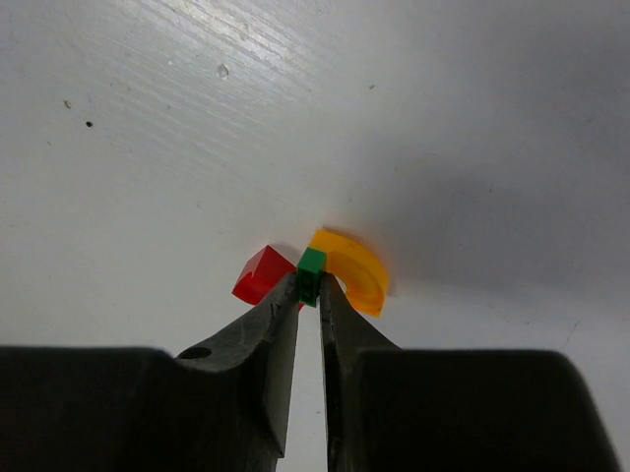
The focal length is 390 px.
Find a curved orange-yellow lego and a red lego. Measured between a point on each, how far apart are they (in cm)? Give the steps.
Curved orange-yellow lego: pixel (356, 268), depth ~ 14.6 cm
Red lego: pixel (261, 276), depth ~ 15.2 cm
Gap across the image ~ 3.7 cm
Depth gap = 15.2 - 14.6 = 0.6 cm
Total distance = sqrt(gap across the image**2 + depth gap**2) = sqrt(3.7**2 + 0.6**2) = 3.7 cm
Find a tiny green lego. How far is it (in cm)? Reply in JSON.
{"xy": [312, 272], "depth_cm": 13.5}
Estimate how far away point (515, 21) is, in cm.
9.7
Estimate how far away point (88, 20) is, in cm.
11.8
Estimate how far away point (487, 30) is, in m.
0.099
